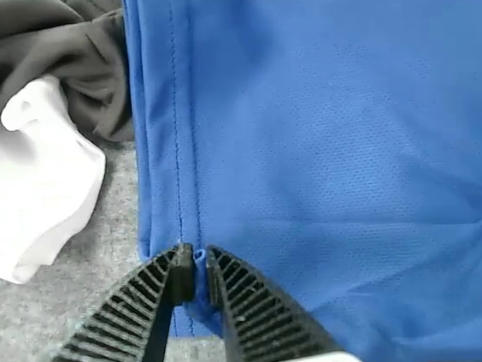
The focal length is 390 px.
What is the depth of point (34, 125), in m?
0.163
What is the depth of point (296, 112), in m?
0.153
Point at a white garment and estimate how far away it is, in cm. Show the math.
Position in the image: (27, 178)
Edges: (27, 85), (27, 280)
Size in the image = 280 - 85 = 195 px
True size: about 7.6 cm
Distance = focal length * true size / size in the image = 390 * 7.6 / 195 = 15.2 cm
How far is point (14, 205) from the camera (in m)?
0.162
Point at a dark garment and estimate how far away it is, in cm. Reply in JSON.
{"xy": [32, 36], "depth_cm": 15.3}
